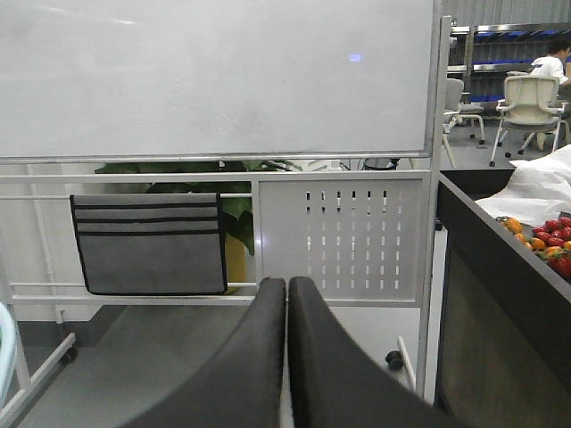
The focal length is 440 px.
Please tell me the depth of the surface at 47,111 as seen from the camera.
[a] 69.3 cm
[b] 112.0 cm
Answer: b
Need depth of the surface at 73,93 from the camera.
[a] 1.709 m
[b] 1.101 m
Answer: b
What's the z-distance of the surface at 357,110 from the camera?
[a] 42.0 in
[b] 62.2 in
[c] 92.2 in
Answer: a
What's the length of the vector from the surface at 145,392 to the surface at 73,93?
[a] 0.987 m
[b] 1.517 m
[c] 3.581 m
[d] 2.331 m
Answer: a
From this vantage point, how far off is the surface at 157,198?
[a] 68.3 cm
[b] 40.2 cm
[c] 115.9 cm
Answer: c
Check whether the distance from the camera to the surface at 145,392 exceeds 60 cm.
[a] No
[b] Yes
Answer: b
